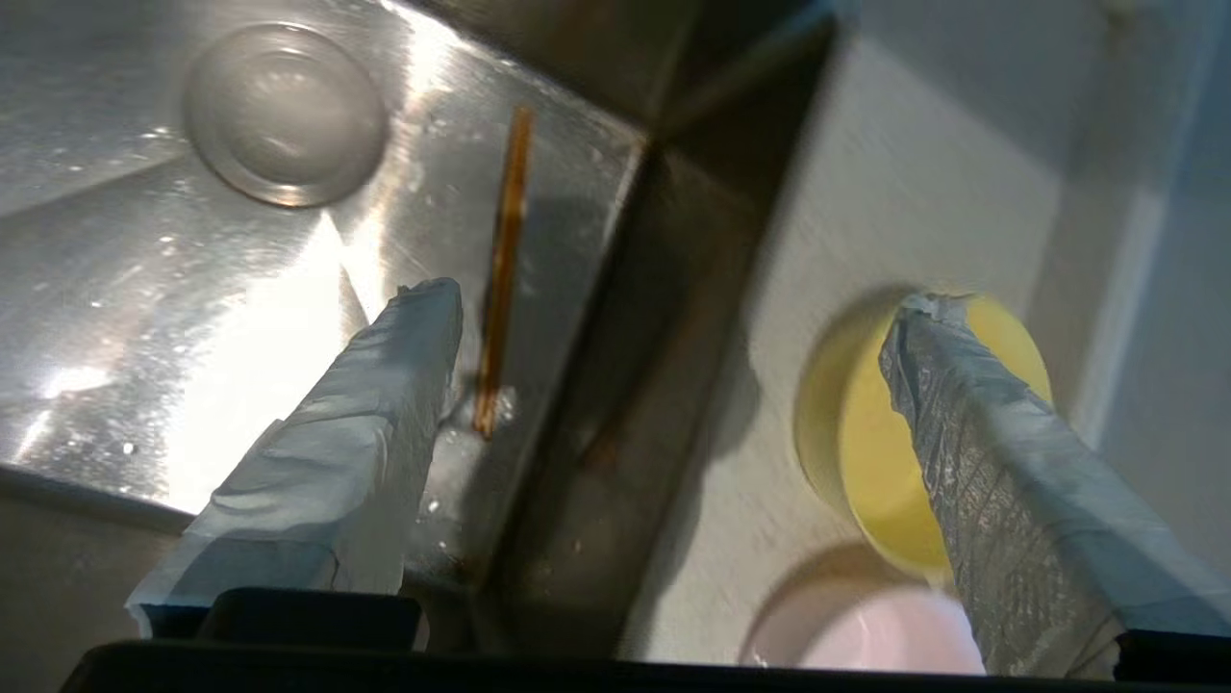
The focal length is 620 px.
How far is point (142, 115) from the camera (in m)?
0.387
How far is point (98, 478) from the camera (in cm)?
37.6
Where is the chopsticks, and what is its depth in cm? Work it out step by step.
Pixel: (506, 260)
Edges: (480, 435), (525, 107)
Span in pixels = sqrt((525 - 480)^2 + (435 - 107)^2) = 331 px
Real span: about 24.7 cm
Depth = focal length * real span / span in pixels = 620 * 24.7 / 331 = 46.3 cm
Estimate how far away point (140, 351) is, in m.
0.386
